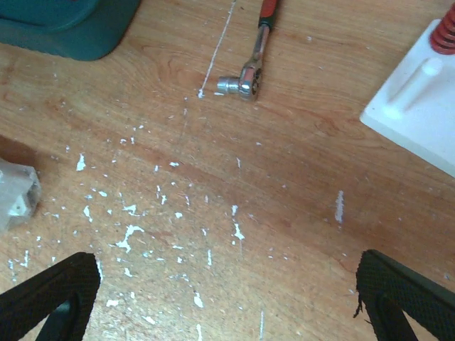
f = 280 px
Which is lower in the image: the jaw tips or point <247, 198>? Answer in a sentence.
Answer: The jaw tips are lower in the image.
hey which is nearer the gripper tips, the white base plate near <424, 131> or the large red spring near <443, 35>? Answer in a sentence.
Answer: The white base plate, it's closer.
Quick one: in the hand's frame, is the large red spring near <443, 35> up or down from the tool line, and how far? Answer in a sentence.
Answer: Shift 2.7 inches up.
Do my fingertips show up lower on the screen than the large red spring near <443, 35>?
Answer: Yes.
